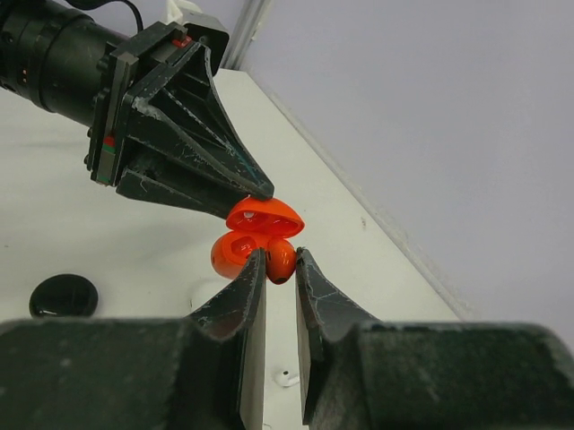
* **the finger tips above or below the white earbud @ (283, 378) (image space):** above
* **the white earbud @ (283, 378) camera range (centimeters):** 35
